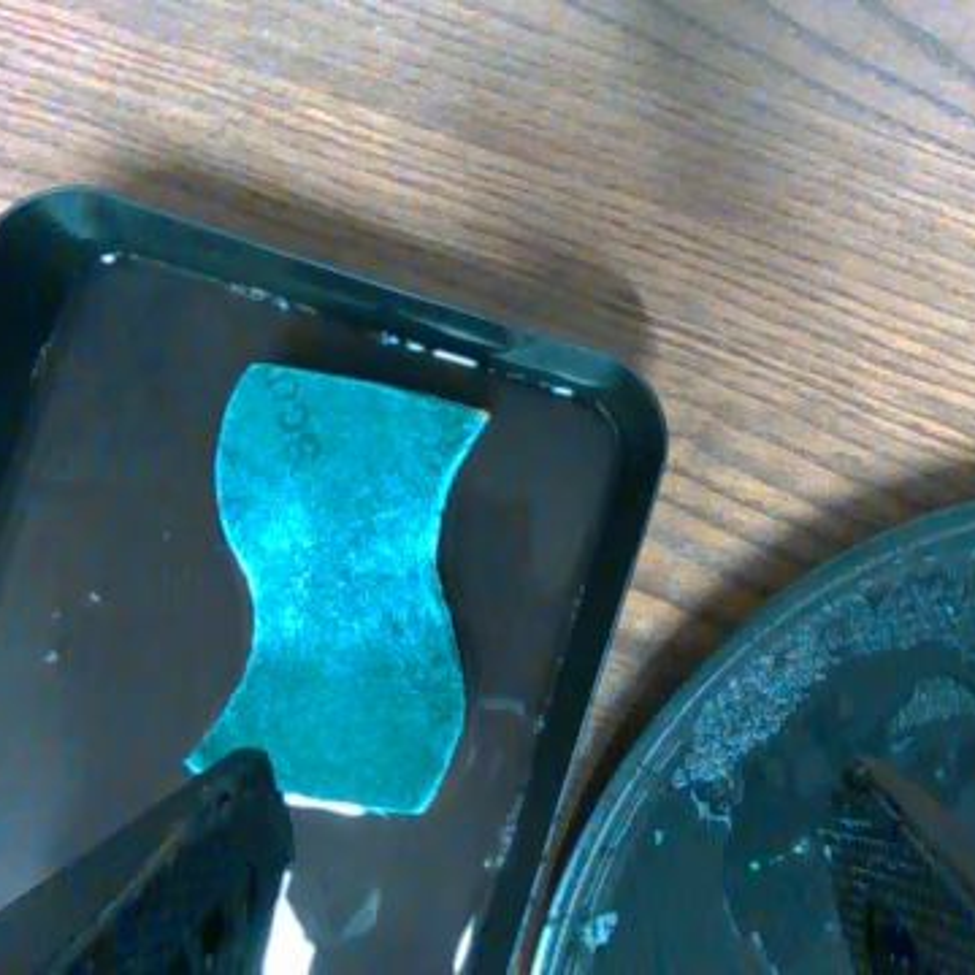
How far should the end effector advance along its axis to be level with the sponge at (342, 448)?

0.151 metres.

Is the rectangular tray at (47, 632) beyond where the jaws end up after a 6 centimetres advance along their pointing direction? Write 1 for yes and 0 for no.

1

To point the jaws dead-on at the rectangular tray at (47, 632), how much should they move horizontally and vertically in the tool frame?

Left 0.149 metres, then down 0.079 metres.

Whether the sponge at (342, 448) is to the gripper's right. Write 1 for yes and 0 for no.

0

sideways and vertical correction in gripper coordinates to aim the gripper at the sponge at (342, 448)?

Left 0.058 metres, then down 0.024 metres.

